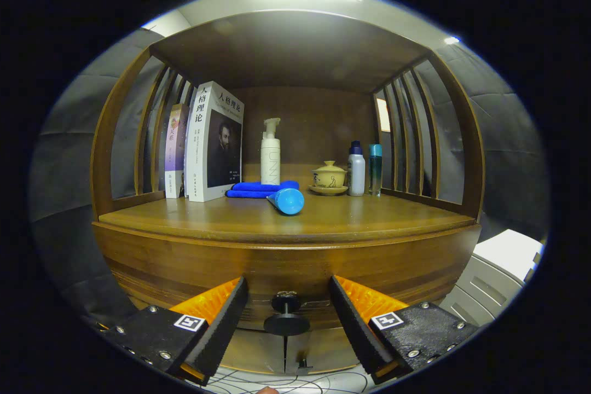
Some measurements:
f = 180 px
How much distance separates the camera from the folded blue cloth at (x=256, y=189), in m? The folded blue cloth at (x=256, y=189) sits about 0.342 m away.
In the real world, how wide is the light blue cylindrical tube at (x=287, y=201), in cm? It's about 3.4 cm across.
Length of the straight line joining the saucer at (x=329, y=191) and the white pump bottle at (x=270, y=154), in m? Estimated: 0.154 m.
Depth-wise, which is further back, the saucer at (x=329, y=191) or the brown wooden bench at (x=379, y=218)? That would be the saucer.
